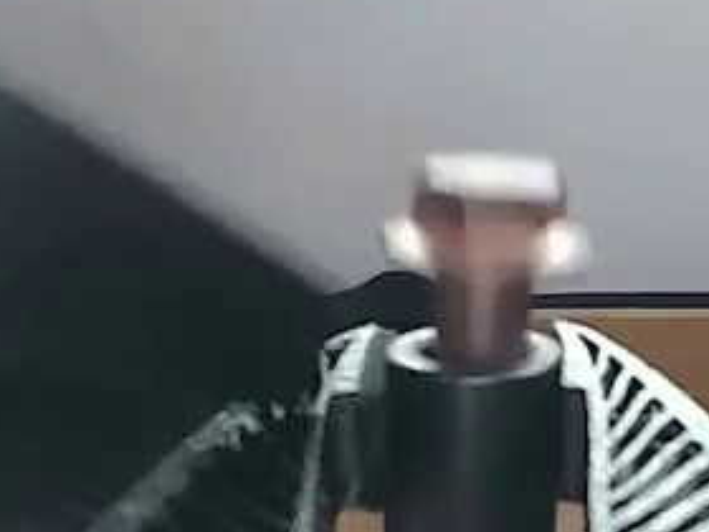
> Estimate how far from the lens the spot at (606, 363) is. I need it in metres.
Roughly 0.125m from the viewpoint.
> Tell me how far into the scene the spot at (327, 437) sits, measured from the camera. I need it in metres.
Estimated at 0.118m.
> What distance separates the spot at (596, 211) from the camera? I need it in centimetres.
Its depth is about 51.7cm.
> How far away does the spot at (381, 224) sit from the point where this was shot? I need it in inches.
Roughly 23.0in from the viewpoint.
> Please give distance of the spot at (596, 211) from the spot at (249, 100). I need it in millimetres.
About 191mm.
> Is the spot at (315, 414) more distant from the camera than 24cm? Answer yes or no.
no
